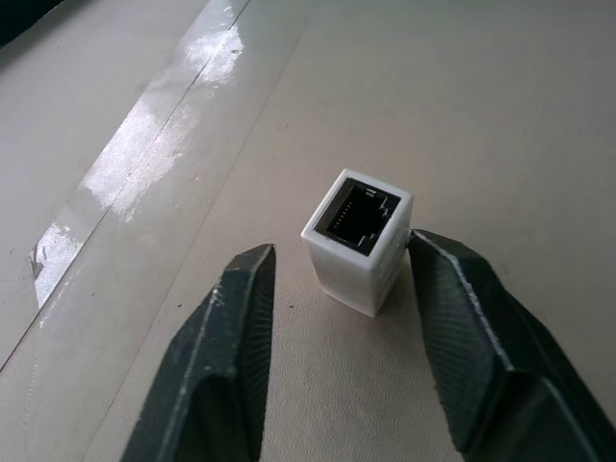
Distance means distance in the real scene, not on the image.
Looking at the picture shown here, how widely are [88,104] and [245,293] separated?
16.2cm

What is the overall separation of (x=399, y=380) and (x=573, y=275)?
0.166 feet

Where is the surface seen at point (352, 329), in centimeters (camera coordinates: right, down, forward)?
(1.2, 2.6, 10.3)

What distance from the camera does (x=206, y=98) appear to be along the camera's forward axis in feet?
0.555

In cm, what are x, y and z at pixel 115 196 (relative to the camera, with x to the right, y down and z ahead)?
(-7.7, -1.4, 15.0)

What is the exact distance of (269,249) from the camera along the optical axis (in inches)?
4.52

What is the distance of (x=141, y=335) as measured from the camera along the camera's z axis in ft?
0.384

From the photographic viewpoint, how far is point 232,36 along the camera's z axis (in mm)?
190

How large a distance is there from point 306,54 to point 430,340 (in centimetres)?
13.4

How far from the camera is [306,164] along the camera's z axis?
136 millimetres

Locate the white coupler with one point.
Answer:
[357, 241]

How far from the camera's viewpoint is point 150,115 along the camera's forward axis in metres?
0.171

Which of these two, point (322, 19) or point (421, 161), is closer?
point (421, 161)

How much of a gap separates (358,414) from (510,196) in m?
0.075

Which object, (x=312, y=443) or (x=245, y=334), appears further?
(x=312, y=443)

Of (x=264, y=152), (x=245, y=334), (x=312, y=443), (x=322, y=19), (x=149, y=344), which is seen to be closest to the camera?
(x=245, y=334)

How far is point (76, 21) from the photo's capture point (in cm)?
23.0

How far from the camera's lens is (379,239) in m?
0.080
